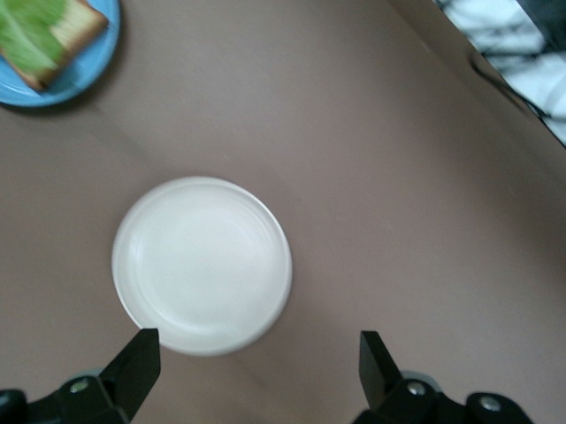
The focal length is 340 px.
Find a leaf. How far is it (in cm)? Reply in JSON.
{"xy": [28, 44], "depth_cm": 36.3}
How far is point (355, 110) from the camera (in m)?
0.41
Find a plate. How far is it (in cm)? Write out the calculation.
Pixel: (203, 269)
Endpoints: (140, 327), (263, 205)
Size in pixels = √((263 − 140)² + (327 − 205)²) = 173 px
True size ≈ 20.1 cm
Depth = focal length × true size / size in pixels = 340 × 20.1 / 173 = 39.5 cm
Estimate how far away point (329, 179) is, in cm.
41.4
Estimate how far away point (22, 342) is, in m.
0.41
